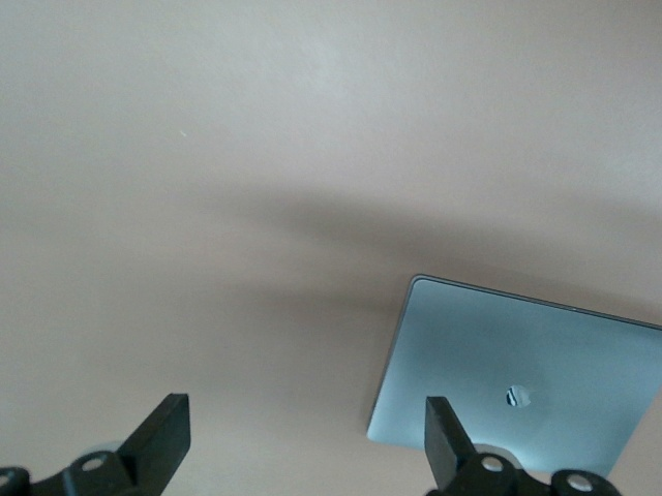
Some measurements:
measured depth of the surface at (402, 344): 43.1 cm.
measured depth of the surface at (104, 147): 37.9 cm.
measured depth of the surface at (103, 50): 35.6 cm.
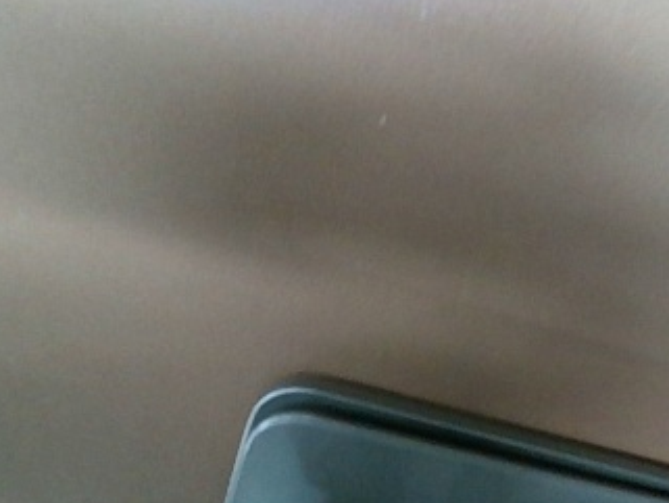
measured depth of the surface at (17, 7): 13.6 cm.
measured depth of the surface at (209, 220): 14.7 cm.
measured depth of the surface at (213, 218): 14.7 cm.
